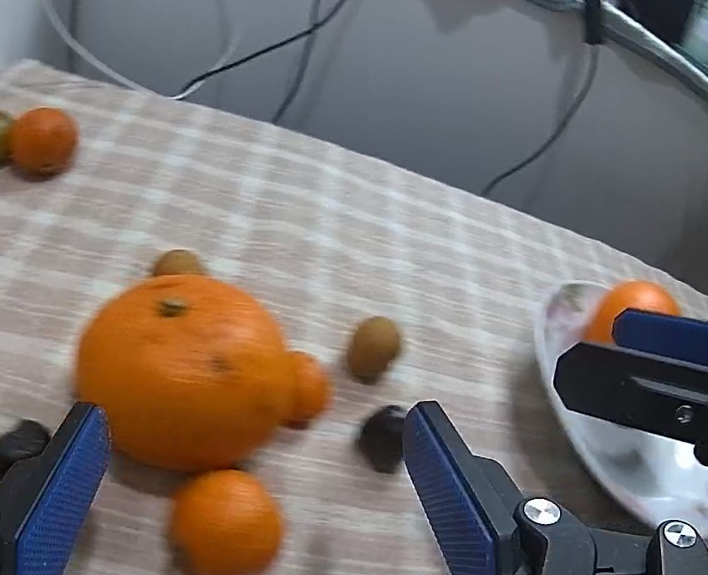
excess range of point (63, 76) relative to point (591, 363): 19 cm.
point (512, 280) or point (76, 480) nearer camera: Point (76, 480).
estimated depth of point (63, 480): 8 cm.
direct distance point (63, 76)–point (595, 190): 58 cm.
range to point (595, 190): 58 cm.
point (362, 264) depth estimate: 29 cm.
